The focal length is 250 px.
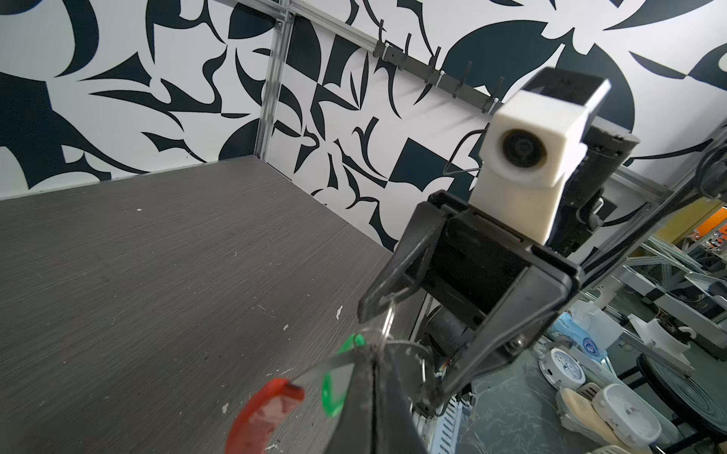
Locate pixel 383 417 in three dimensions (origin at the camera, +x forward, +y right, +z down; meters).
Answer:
(0.062, 0.003, 0.046)

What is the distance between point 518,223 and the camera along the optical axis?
0.157 m

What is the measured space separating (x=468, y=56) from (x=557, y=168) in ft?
2.013

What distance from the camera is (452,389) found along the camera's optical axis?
0.109m

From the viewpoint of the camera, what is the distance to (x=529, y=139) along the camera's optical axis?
110mm

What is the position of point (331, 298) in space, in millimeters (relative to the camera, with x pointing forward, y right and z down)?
(549, -90, 164)

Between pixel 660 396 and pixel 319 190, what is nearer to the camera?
pixel 319 190

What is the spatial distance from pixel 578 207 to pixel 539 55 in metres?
0.521

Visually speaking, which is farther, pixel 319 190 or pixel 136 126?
pixel 319 190

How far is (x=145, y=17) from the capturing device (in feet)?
1.638

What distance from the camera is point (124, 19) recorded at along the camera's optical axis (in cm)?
47.6

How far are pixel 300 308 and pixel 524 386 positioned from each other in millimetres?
519

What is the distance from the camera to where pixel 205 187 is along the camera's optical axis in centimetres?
66.2

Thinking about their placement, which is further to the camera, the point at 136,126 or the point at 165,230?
the point at 136,126

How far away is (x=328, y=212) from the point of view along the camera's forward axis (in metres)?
0.804

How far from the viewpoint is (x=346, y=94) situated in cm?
74.9

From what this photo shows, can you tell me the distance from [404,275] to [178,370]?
37.6cm

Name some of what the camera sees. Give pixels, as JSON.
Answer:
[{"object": "green tag", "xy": [334, 392]}, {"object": "red sleeve", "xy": [264, 417]}]
